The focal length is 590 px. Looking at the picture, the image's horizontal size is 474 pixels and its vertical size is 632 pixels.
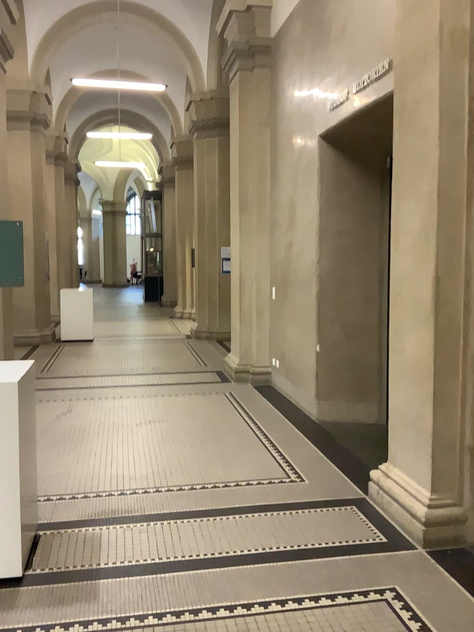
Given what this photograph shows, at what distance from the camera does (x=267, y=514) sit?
146 inches

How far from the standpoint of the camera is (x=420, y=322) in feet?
11.4

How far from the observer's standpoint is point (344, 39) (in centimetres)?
462

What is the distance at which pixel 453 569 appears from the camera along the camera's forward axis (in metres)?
3.09

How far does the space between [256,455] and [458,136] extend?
278cm

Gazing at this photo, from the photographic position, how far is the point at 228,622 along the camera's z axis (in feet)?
8.60

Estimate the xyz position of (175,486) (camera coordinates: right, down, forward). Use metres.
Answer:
(-0.42, 1.17, 4.13)

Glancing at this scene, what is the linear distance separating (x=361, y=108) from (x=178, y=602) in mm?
3617

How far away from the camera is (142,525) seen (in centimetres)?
355

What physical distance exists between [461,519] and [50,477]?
2.73 meters

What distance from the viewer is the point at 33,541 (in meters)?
3.35

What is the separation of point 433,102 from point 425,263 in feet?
2.92

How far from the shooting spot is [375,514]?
12.1 ft

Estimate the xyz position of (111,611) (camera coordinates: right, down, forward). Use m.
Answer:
(-0.56, 1.33, 2.71)

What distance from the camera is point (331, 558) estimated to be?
3.17 meters

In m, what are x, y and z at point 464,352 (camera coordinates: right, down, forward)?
(1.25, 0.20, 3.30)

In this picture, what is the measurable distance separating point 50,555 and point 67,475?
45.3 inches
